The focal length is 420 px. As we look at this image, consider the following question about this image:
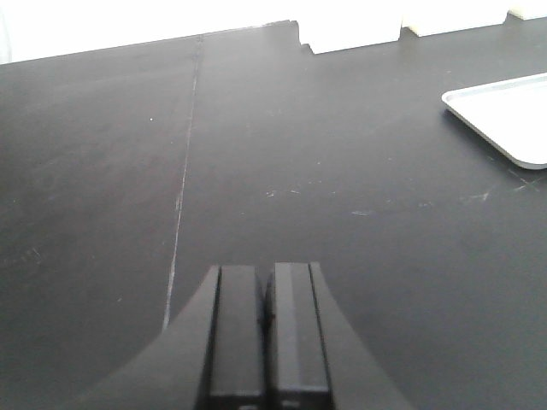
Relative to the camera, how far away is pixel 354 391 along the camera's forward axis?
0.07 meters

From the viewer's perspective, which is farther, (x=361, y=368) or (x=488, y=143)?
(x=488, y=143)

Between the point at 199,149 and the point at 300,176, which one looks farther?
the point at 199,149

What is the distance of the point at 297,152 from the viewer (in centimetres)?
40.6

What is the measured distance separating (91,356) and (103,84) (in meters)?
0.48

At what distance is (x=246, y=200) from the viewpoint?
0.35 meters

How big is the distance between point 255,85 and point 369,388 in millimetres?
516

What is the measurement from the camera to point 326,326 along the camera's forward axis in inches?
3.25

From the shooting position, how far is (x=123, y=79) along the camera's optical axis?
0.64m

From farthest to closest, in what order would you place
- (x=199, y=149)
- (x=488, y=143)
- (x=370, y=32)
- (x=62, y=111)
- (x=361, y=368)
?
1. (x=370, y=32)
2. (x=62, y=111)
3. (x=199, y=149)
4. (x=488, y=143)
5. (x=361, y=368)

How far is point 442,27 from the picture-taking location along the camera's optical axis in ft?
2.01

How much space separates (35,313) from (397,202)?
270 millimetres

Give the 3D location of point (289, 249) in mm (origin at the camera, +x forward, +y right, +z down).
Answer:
(300, 17, 45)

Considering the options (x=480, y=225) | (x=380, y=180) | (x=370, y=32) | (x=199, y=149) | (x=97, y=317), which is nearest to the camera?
(x=97, y=317)

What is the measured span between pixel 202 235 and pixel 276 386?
25.7 centimetres

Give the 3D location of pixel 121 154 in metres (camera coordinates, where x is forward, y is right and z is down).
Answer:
(0.447, -0.154, -0.036)

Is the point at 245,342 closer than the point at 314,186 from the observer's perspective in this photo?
Yes

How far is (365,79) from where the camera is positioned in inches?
20.72

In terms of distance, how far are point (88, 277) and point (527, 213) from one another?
12.49 inches

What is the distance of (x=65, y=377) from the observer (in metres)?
0.24

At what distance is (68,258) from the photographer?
0.32m

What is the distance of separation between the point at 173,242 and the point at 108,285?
55 mm

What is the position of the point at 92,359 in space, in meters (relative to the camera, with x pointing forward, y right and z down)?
(0.245, -0.101, 0.100)
